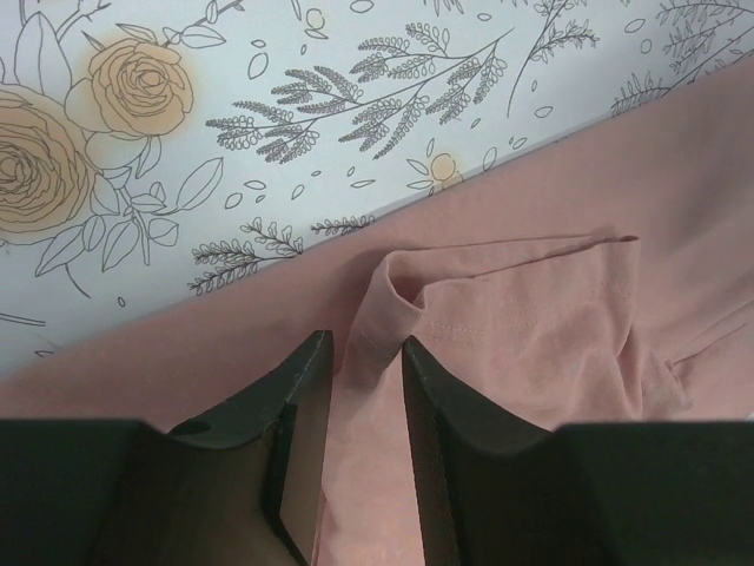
[request] How far does the arm still need to advance before the fingertips are even with the pink cloth at 571,318? Give it in cm.
[reply] about 3.8 centimeters
[request] Give me the side offset to the pink cloth at 571,318, measured from the fingertips. Give it in cm.
[reply] right by 9.2 centimeters
